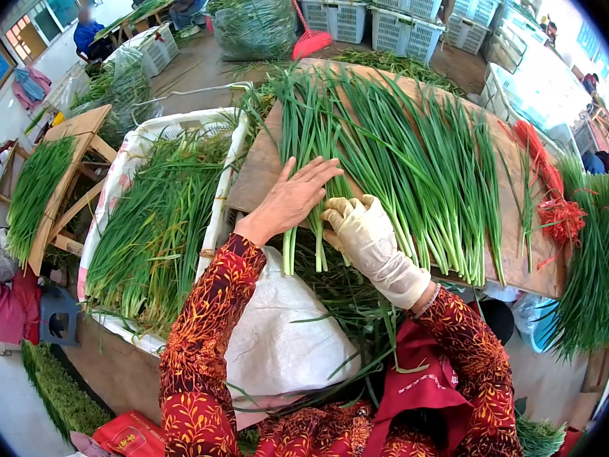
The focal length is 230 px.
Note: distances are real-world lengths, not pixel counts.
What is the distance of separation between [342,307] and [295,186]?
32.0 centimetres

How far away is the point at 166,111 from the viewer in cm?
116.9

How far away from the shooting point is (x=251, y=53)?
114.1cm

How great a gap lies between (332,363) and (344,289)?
230 mm

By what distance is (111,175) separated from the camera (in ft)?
1.788

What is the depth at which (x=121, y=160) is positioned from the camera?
0.577 meters

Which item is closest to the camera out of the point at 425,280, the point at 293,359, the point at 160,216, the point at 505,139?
the point at 425,280

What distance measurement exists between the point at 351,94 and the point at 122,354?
1331 mm

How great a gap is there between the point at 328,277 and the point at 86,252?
726 mm

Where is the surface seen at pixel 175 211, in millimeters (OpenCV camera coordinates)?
(-348, -46, 561)

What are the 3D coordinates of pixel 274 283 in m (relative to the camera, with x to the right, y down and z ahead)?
(-0.047, 0.087, 0.365)

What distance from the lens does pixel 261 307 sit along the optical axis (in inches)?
13.73

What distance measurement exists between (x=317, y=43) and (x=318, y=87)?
1.190 metres

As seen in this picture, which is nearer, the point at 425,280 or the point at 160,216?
the point at 425,280

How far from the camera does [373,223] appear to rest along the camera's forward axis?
290 mm

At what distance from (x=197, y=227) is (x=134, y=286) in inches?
10.48

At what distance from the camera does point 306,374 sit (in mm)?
300

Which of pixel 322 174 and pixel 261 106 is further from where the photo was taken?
pixel 261 106

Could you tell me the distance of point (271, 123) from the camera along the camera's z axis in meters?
0.433

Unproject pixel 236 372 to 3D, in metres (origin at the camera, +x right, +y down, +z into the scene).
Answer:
(-0.108, 0.235, 0.316)

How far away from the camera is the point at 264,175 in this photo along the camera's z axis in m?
0.393

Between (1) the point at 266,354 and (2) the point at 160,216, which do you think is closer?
(1) the point at 266,354

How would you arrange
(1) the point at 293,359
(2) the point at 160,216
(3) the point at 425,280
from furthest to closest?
(2) the point at 160,216 → (1) the point at 293,359 → (3) the point at 425,280
